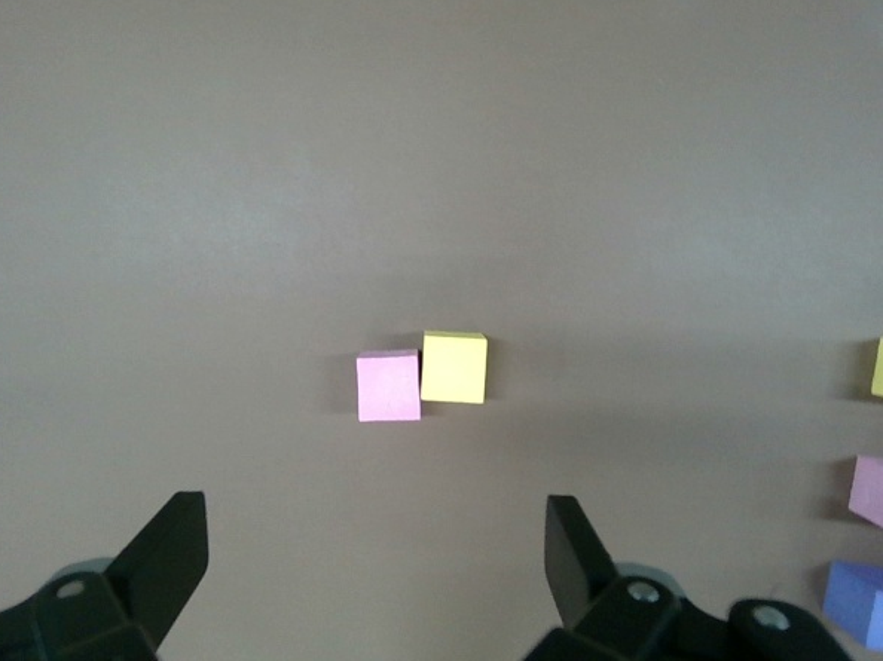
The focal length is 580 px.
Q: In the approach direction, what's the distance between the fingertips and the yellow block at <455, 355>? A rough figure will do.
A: Ignoring sideways offset, the yellow block at <455, 355> is ahead of the fingertips along the gripper's axis by 389 mm.
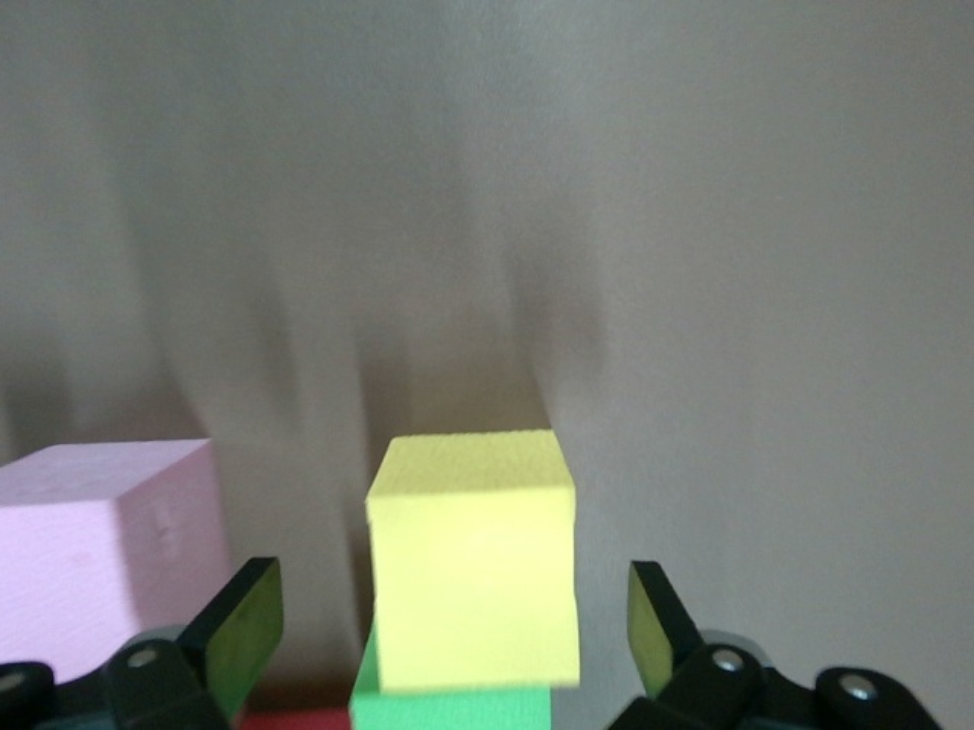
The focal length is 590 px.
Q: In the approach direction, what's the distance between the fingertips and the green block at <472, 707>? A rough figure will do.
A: Ignoring sideways offset, the green block at <472, 707> is ahead of the fingertips along the gripper's axis by 11 mm.
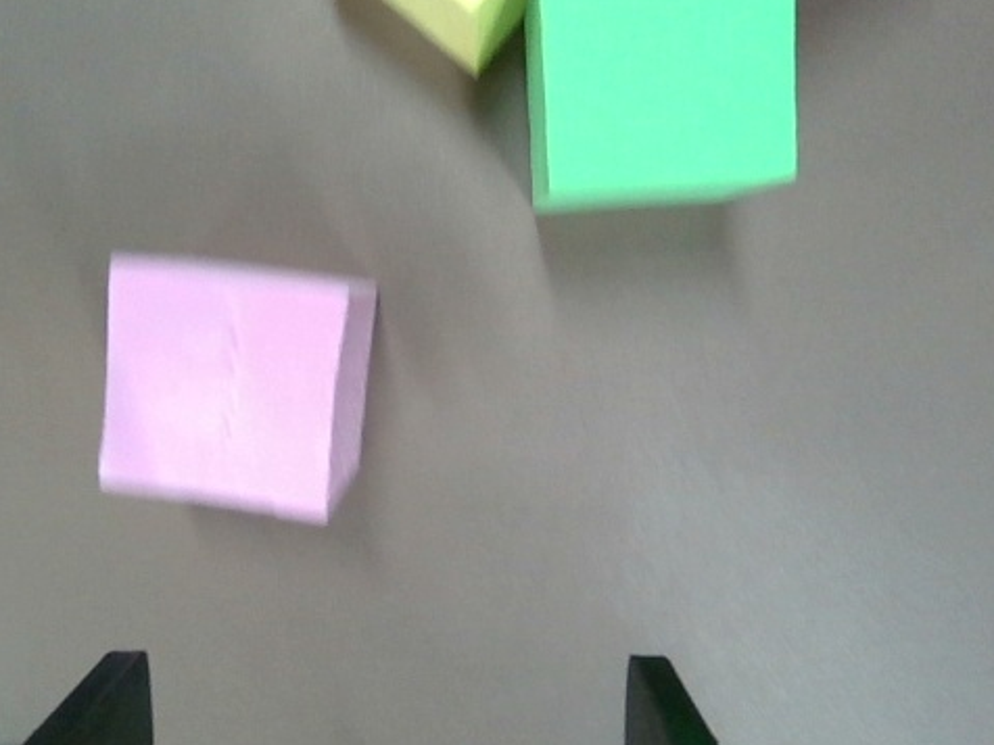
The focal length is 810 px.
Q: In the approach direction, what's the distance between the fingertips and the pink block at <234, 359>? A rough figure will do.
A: Ignoring sideways offset, the pink block at <234, 359> is ahead of the fingertips along the gripper's axis by 50 mm.
